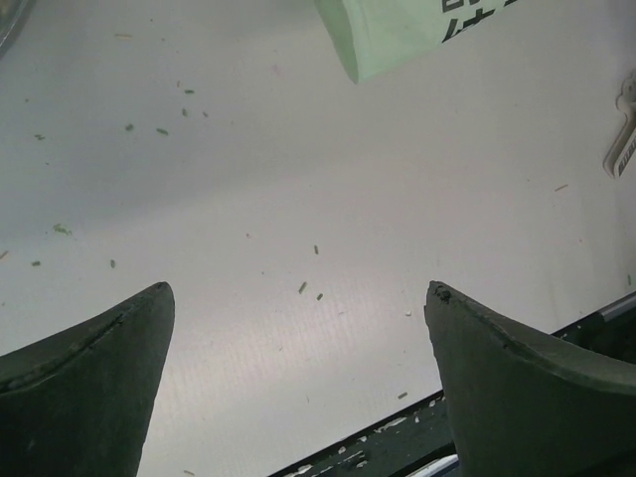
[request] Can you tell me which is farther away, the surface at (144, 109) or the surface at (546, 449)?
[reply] the surface at (144, 109)
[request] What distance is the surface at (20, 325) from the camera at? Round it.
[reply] about 0.22 m
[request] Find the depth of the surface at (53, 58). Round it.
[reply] about 0.22 m
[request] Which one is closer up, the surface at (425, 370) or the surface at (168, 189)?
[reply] the surface at (168, 189)
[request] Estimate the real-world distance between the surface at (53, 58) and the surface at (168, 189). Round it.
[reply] about 0.09 m
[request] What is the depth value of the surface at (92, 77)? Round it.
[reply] about 0.23 m
